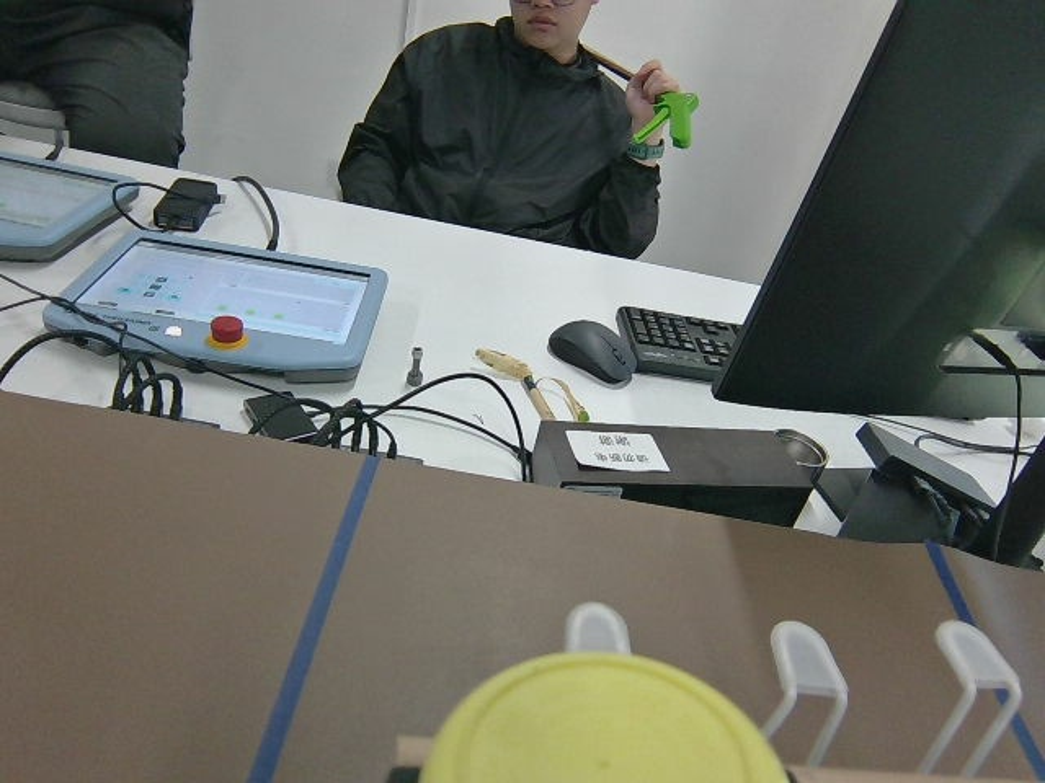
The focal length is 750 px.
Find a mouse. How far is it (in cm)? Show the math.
Location: (590, 346)
Endpoints: (557, 330), (634, 368)
Apparent span = √((634 − 557)² + (368 − 330)²) = 86 px
Real span ≈ 9.9 cm
Distance = focal length × real span ÷ apparent span = 750 × 9.9 ÷ 86 = 86.3 cm
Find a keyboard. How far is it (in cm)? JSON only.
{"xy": [683, 346], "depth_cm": 91.6}
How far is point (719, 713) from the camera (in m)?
0.167
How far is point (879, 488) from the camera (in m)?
0.702
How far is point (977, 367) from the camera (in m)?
0.621
